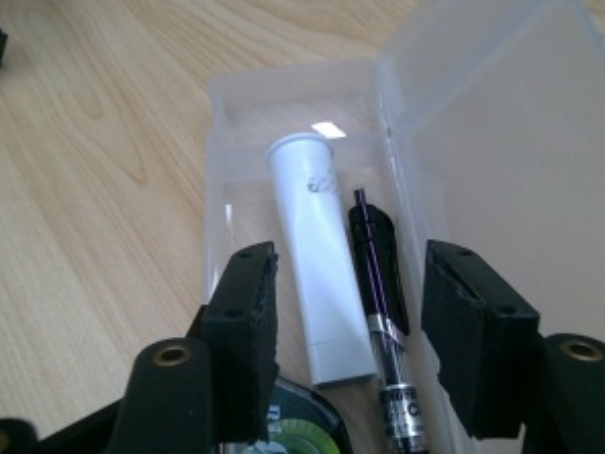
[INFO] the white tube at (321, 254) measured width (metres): 0.02
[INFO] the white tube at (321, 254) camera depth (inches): 6
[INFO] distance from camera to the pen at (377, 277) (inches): 6
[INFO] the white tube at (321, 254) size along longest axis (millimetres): 87
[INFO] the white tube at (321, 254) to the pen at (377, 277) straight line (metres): 0.02
